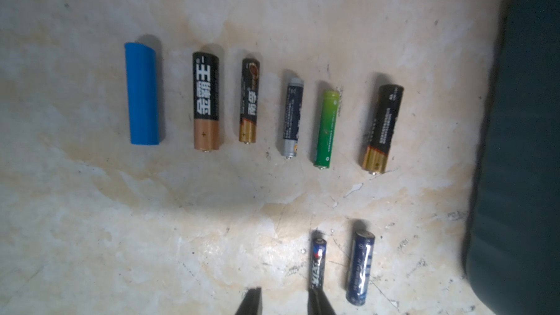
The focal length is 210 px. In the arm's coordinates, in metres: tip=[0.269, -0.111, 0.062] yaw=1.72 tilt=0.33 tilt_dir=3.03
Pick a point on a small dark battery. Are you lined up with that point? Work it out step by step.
Small dark battery: at (319, 243)
Going straight down, the gripper lands at: (284, 246)
Offset right in the image ≈ 0.023 m
Offset up in the image ≈ 0.004 m
Image right, in the arm's axes = (cos(yaw), sin(yaw)) = (cos(1.72), sin(1.72)) = (-0.149, 0.989)
Image up, in the arm's axes = (-sin(yaw), cos(yaw)) = (-0.989, -0.149)
Move = offset right × image right + offset up × image up = 0.023 × (-0.149, 0.989) + 0.004 × (-0.989, -0.149) = (-0.007, 0.022) m
Target = tip + move = (0.269, -0.111) + (-0.007, 0.022) = (0.262, -0.089) m
Length of the move = √((-0.007)² + 0.022²) = 0.023 m
Lined up (within 0.02 m)? 0.023 ≥ 0.02, so no
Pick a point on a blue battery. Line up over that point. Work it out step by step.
Blue battery: at (141, 75)
Going straight down, the gripper lands at: (284, 246)
Offset right in the image ≈ -0.075 m
Offset up in the image ≈ 0.099 m
Image right, in the arm's axes = (cos(yaw), sin(yaw)) = (cos(1.72), sin(1.72)) = (-0.149, 0.989)
Image up, in the arm's axes = (-sin(yaw), cos(yaw)) = (-0.989, -0.149)
Move = offset right × image right + offset up × image up = -0.075 × (-0.149, 0.989) + 0.099 × (-0.989, -0.149) = (-0.087, -0.089) m
Target = tip + move = (0.269, -0.111) + (-0.087, -0.089) = (0.182, -0.200) m
Length of the move = √((-0.087)² + (-0.089)²) = 0.124 m
Lined up before moving (within 0.02 m)? 0.124 ≥ 0.02, so no
